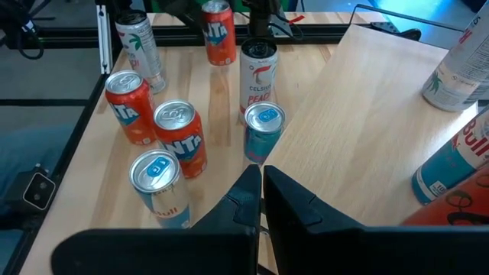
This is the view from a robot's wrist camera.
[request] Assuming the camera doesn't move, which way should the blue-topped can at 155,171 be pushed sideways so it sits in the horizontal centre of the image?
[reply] right
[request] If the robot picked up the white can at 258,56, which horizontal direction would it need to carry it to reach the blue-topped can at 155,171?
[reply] left
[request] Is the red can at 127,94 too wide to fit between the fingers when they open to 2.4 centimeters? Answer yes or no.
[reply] Yes
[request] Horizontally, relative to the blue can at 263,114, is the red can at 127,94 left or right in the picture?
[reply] left
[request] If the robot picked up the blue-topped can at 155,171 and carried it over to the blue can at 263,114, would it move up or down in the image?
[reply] up
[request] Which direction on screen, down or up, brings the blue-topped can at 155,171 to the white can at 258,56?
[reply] up
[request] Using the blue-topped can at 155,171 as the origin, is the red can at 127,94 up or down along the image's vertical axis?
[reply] up
